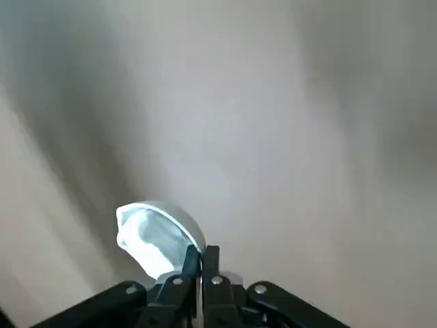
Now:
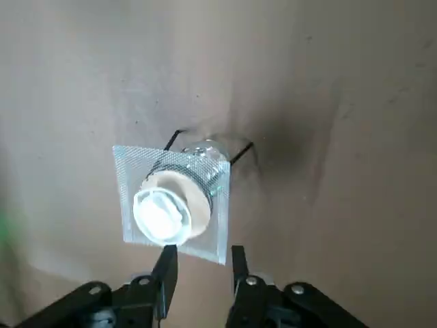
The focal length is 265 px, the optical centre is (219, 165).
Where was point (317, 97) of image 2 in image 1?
out of view
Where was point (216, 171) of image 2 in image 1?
out of view
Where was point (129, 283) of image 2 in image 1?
on the gripper
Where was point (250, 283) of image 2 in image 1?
on the gripper
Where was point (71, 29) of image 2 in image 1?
[269, 45]
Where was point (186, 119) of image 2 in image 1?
out of view
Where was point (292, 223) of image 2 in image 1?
out of view
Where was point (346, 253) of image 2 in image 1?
out of view
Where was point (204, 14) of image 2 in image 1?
out of view
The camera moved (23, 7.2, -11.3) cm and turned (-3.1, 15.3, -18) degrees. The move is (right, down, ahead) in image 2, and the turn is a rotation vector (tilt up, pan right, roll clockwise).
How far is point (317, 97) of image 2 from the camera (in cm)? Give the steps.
Match in image 1: out of view, so can't triangulate
Depth ≈ 32.3 cm
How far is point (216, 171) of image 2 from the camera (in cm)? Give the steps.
Match in image 1: out of view, so can't triangulate
Depth ≈ 25.7 cm
